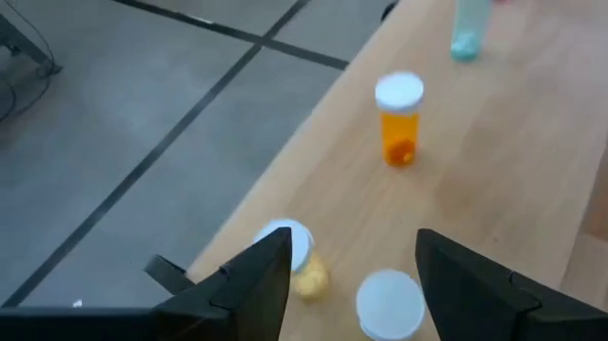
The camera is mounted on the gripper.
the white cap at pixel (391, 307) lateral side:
right
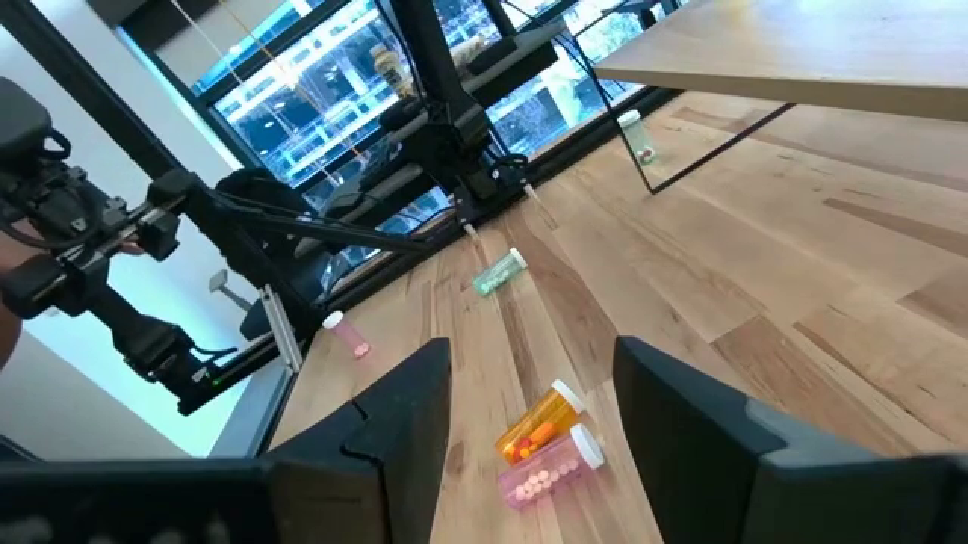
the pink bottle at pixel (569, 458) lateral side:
right
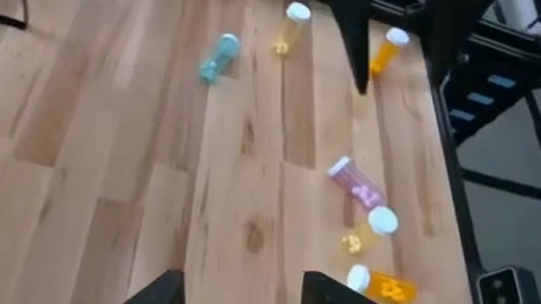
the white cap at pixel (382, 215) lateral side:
right
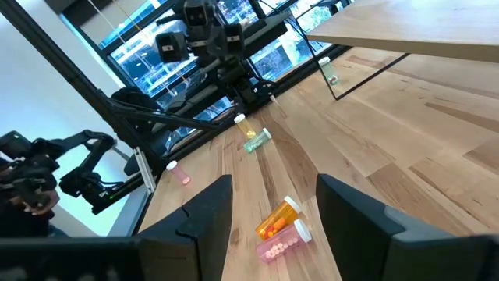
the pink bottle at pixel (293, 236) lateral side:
right
